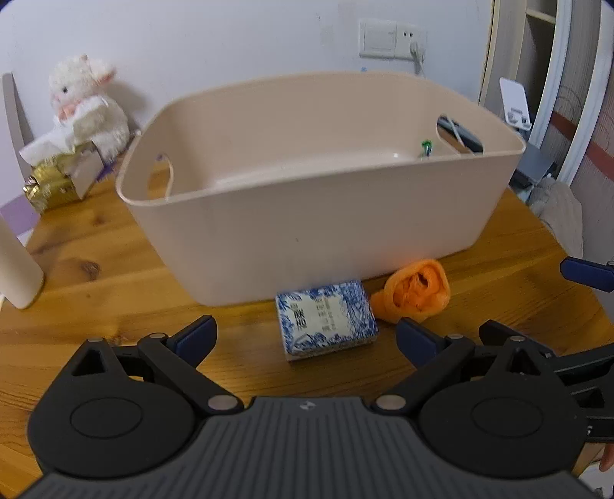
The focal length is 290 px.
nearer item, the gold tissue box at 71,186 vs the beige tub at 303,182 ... beige tub
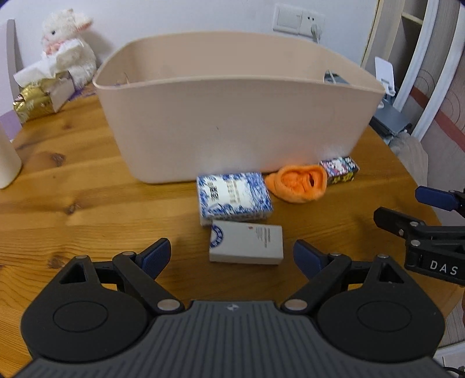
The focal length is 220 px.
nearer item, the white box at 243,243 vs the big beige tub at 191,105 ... big beige tub
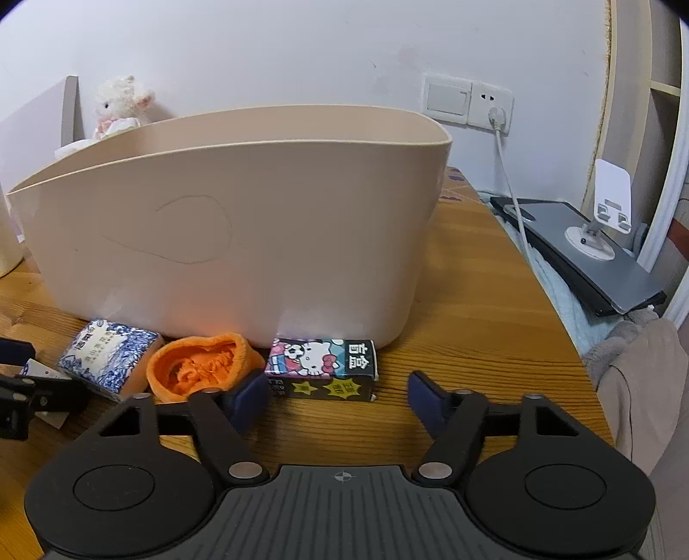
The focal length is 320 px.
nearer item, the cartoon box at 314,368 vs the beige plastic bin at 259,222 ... beige plastic bin
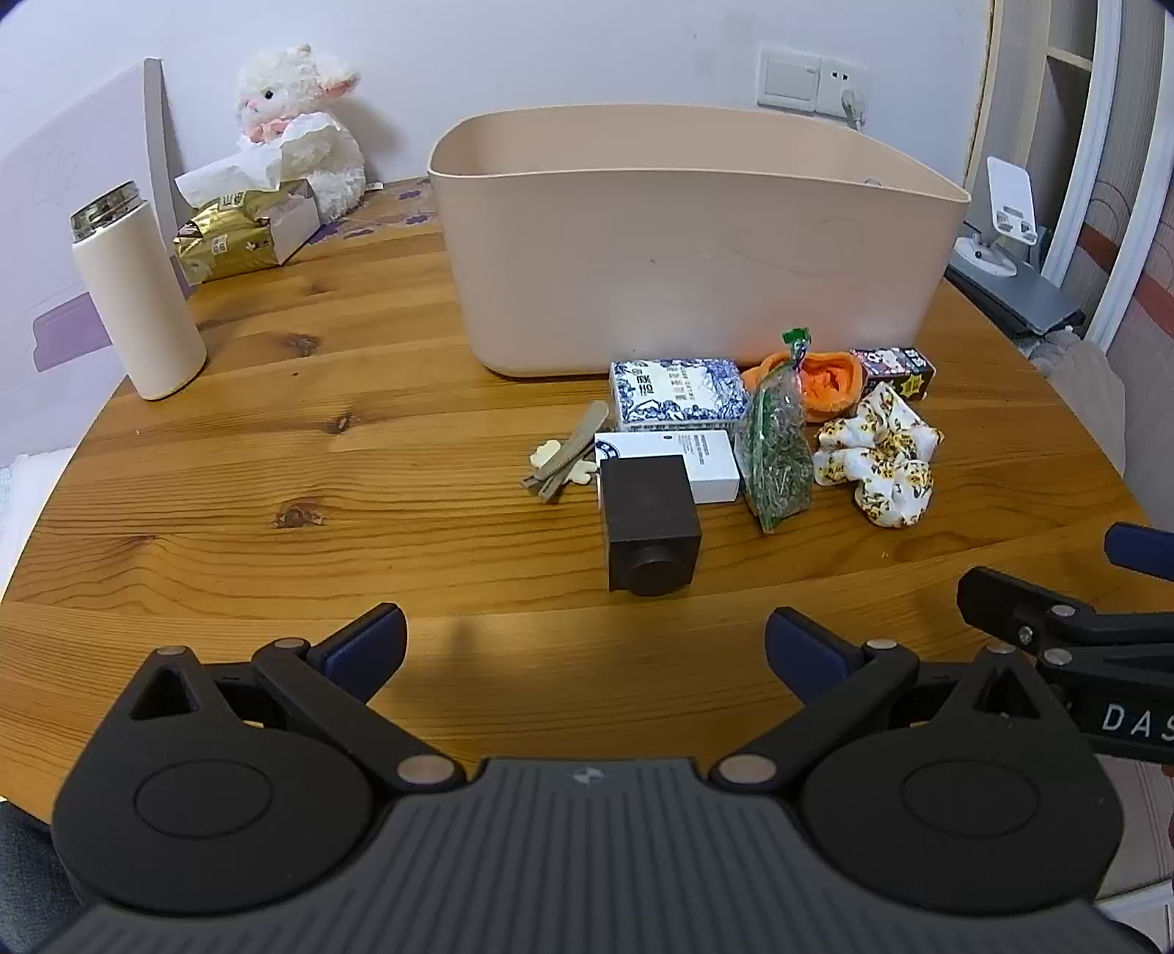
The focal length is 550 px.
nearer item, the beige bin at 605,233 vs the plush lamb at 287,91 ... beige bin
